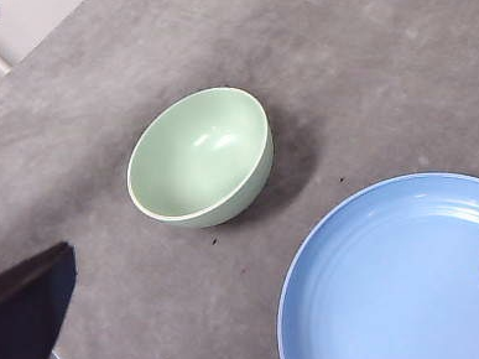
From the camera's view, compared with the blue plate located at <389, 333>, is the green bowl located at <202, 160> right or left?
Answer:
left
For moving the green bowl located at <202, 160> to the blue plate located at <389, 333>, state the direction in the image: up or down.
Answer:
down
